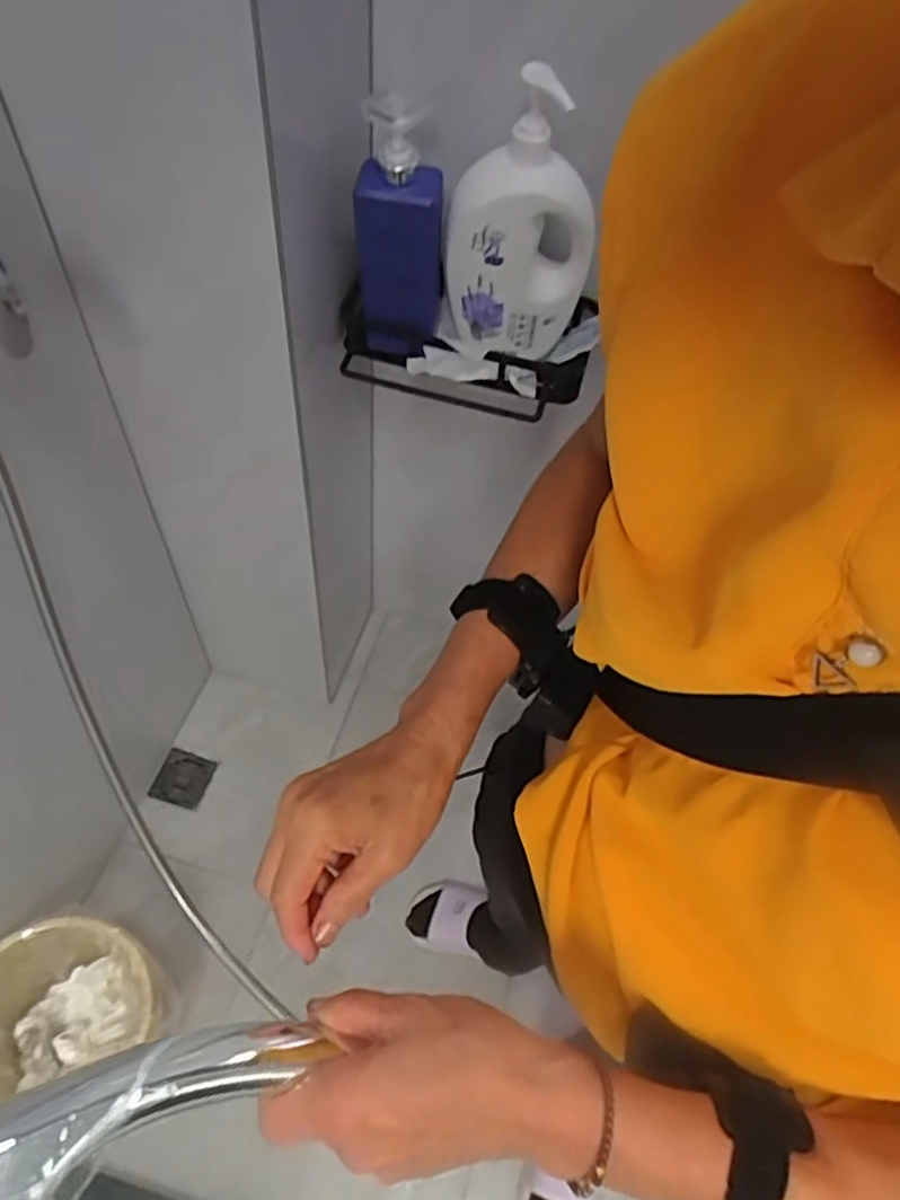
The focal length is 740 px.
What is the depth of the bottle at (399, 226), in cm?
76.3
